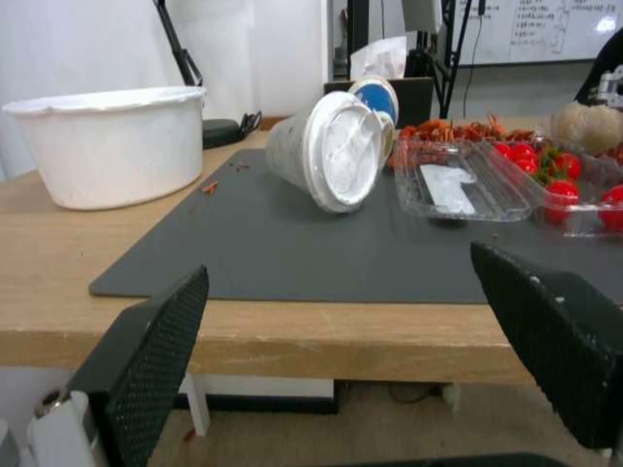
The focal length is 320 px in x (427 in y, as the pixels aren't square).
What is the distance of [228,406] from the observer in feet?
3.704

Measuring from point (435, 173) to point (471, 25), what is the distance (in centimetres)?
245.2

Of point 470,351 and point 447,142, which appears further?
point 447,142

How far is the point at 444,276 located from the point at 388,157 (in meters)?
0.235

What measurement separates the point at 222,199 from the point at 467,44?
8.349 feet

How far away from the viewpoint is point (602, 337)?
6.7cm

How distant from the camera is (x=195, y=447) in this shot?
102.6 centimetres

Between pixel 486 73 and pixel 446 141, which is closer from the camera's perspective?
pixel 446 141

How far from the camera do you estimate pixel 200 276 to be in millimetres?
111

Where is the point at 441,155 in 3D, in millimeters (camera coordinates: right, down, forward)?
(171, -77, 416)

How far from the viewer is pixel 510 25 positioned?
228.4 cm

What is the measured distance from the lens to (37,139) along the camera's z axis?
13.64 inches

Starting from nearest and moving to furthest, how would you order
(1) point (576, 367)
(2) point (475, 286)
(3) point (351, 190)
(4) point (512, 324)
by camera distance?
(1) point (576, 367) < (4) point (512, 324) < (2) point (475, 286) < (3) point (351, 190)

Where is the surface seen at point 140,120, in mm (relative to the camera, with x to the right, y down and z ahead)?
(-192, -96, 352)

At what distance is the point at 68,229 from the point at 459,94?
283.6cm

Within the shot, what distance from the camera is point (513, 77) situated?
2542 millimetres

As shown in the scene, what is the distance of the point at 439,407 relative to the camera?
1.104 meters

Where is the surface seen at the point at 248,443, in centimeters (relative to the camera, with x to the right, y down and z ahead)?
(-20.7, 51.7, 102.8)

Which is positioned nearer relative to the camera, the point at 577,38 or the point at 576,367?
the point at 576,367

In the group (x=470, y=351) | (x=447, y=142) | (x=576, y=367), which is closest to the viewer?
(x=576, y=367)

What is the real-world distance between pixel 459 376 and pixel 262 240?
0.593ft

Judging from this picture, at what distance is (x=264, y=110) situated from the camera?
770mm

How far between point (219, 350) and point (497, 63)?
2.804 m
